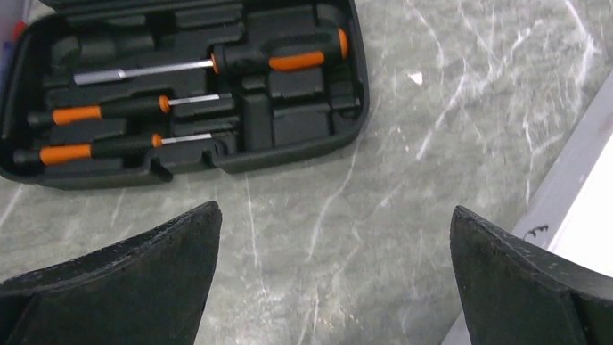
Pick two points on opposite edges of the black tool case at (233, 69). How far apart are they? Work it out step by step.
True span ≈ 25.9 cm
Edges: (7, 69), (366, 69)
Apparent span = 366 - 7 = 359 px
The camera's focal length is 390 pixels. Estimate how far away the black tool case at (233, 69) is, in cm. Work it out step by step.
Depth = focal length × true span / apparent span = 390 × 25.9 / 359 = 28.1 cm
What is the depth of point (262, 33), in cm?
29.9
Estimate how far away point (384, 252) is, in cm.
25.2
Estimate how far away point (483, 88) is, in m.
0.30
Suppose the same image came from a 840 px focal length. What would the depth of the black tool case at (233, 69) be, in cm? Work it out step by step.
Depth = focal length × true span / apparent span = 840 × 25.9 / 359 = 60.6 cm
